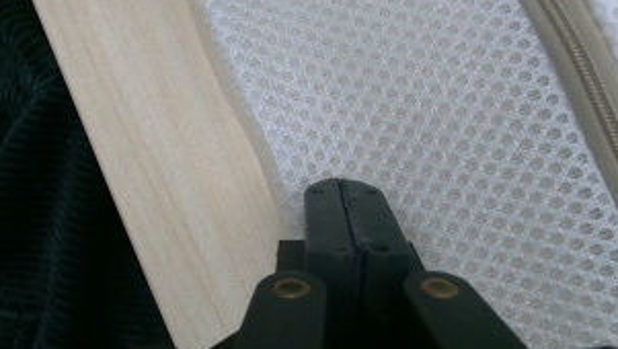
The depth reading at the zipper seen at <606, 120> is 4.2 in.
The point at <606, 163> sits 4.2 in from the camera.
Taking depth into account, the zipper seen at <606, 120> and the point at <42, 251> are 6.6 in apart.
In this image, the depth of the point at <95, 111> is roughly 4.7 in.
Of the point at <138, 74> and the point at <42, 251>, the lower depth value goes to the point at <138, 74>.
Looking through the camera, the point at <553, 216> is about 4.1 in away.
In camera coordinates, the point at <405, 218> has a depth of 4.0 in.
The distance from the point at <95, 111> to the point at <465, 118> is 3.8 in.
